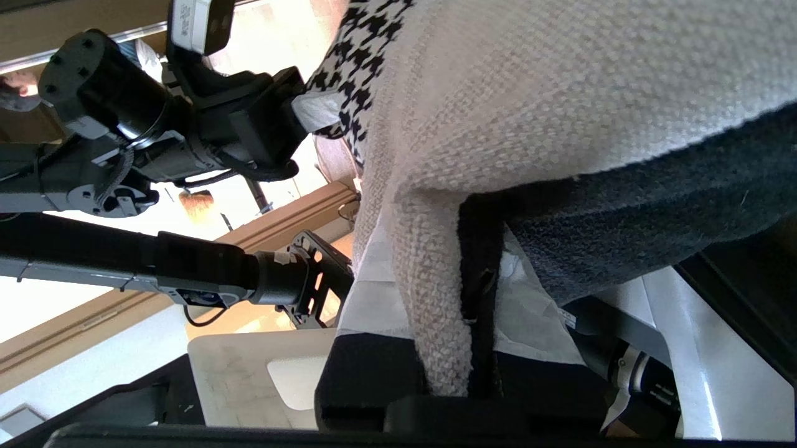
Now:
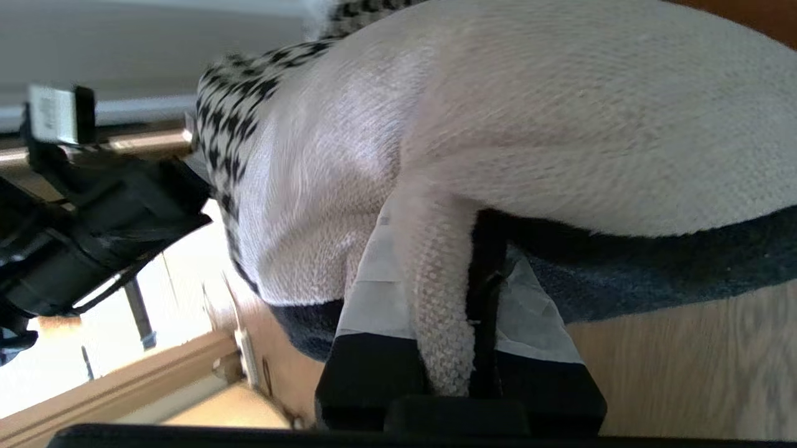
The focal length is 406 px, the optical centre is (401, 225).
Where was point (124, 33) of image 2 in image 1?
out of view
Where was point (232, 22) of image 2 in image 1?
out of view
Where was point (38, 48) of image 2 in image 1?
out of view
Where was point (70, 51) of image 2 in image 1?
out of view
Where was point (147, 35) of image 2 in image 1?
out of view
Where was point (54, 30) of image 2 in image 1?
out of view
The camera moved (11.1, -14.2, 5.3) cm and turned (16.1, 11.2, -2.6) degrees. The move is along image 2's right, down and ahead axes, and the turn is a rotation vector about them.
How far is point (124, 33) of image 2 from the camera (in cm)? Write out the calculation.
Match in image 1: out of view, so can't triangulate
Estimated depth: about 42.1 cm
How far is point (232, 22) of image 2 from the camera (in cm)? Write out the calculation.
Match in image 1: out of view, so can't triangulate
Estimated depth: about 48.8 cm
